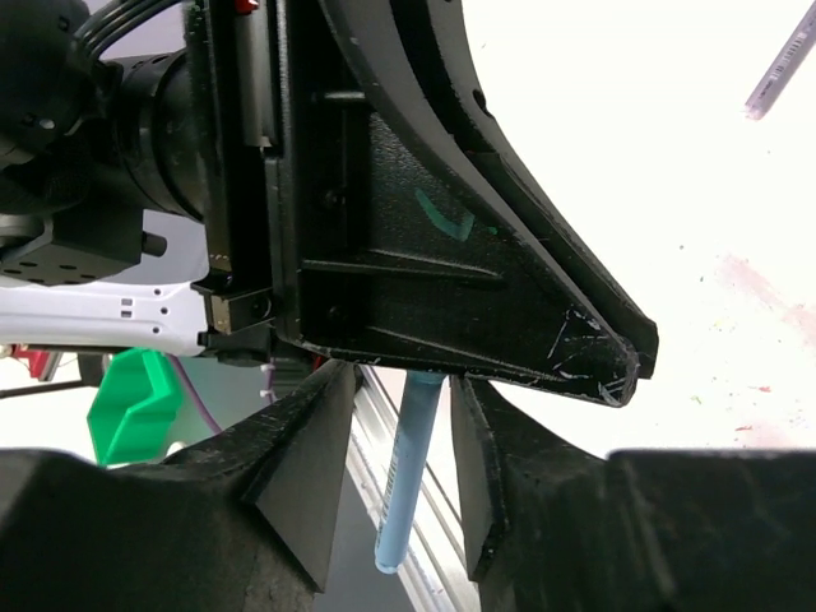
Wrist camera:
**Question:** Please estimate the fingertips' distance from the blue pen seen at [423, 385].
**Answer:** Roughly 0.4 in.

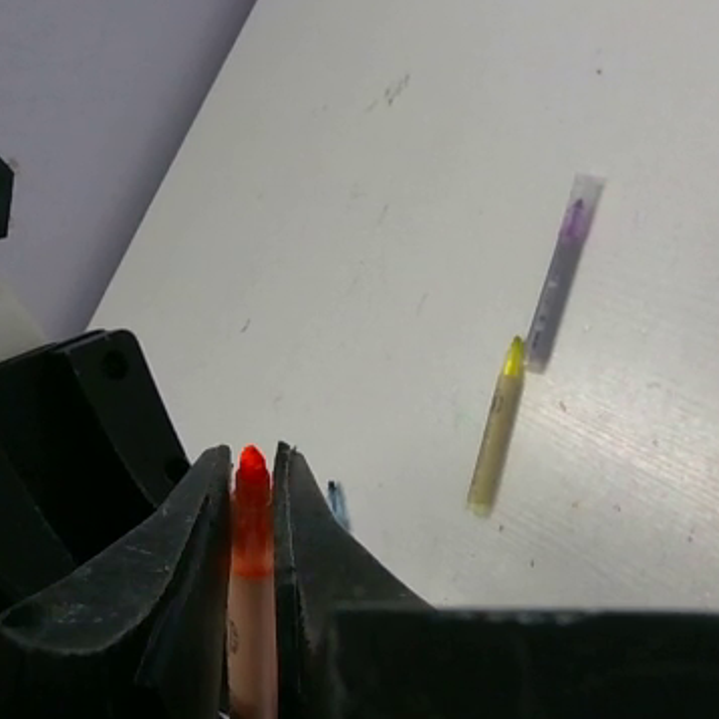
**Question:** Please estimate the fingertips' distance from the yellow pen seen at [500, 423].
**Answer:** Roughly 13.1 in.

